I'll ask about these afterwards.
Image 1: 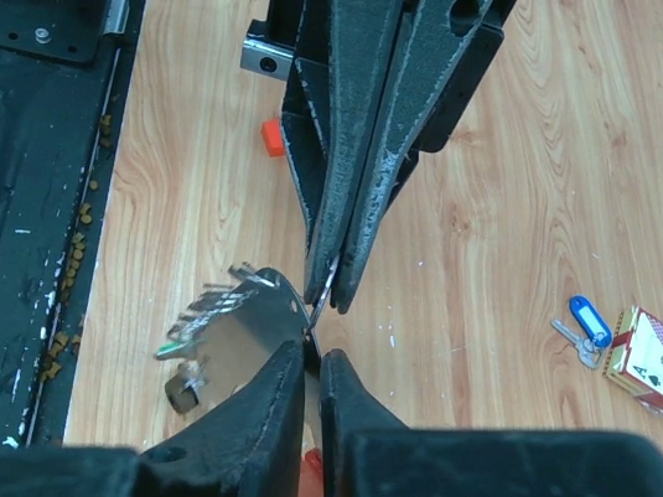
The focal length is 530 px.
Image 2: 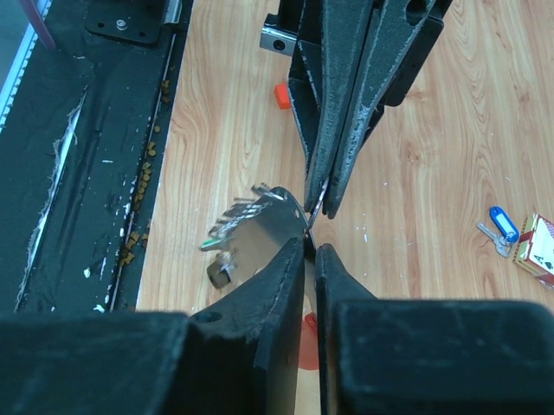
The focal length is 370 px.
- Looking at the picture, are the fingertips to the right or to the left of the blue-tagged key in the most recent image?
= left
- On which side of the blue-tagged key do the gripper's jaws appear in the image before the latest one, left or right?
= left
